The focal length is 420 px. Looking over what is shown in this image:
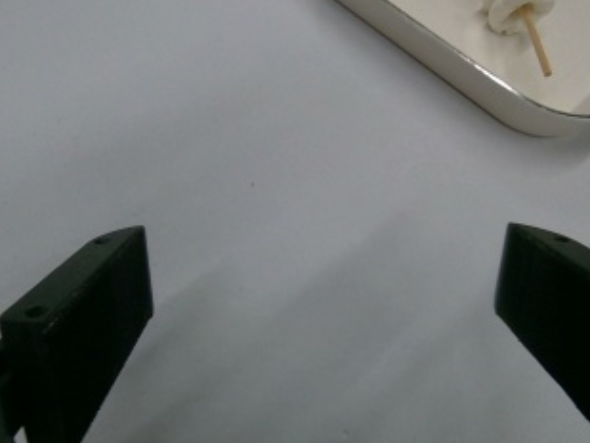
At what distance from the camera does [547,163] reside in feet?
0.527

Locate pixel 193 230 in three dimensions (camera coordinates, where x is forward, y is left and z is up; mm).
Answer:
(130, 32, -3)

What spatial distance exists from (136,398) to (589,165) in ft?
0.584

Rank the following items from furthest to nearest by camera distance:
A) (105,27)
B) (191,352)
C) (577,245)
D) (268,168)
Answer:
(105,27), (268,168), (191,352), (577,245)

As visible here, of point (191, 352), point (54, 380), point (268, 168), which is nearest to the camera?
point (54, 380)

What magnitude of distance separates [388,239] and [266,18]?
11.5 centimetres

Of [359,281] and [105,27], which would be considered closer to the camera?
[359,281]

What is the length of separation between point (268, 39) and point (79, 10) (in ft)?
0.266

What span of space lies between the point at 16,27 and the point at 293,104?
4.61 inches

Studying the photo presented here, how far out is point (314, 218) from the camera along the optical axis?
137 mm

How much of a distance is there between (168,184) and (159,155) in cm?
1.3

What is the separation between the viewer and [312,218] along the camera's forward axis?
0.451 ft

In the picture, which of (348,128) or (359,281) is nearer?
(359,281)

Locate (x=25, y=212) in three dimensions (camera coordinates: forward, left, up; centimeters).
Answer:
(12.6, 8.4, 0.3)

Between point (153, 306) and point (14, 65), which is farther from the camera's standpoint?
point (14, 65)

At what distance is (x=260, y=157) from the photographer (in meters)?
0.147

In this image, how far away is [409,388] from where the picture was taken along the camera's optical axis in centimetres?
11.5

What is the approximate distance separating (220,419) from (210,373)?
0.46 inches

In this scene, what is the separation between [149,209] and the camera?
13.2cm

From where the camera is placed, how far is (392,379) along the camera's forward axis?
11.6cm

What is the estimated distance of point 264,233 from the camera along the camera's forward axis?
0.133 meters

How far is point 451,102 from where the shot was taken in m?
0.170

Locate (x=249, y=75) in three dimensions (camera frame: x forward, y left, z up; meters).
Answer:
(0.165, 0.018, 0.058)
